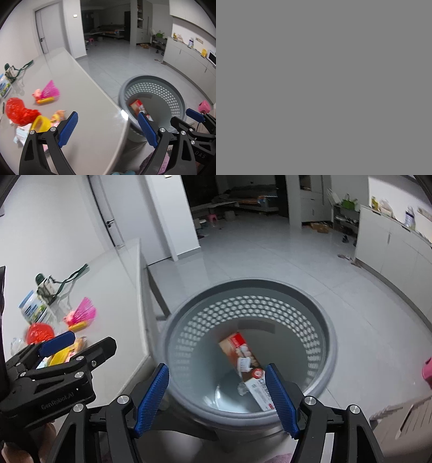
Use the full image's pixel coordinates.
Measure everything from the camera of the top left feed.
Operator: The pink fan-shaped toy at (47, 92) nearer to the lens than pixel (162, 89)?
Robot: Yep
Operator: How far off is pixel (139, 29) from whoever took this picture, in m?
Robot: Roughly 2.521 m from the viewpoint.
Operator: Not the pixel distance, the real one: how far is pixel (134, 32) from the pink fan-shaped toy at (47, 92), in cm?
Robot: It's about 359.7 cm.
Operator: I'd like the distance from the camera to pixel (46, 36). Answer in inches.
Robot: I'd say 56.0 in.
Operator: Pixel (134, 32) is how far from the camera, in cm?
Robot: Looks like 262.2 cm.
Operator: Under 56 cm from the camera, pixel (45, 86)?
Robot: Yep
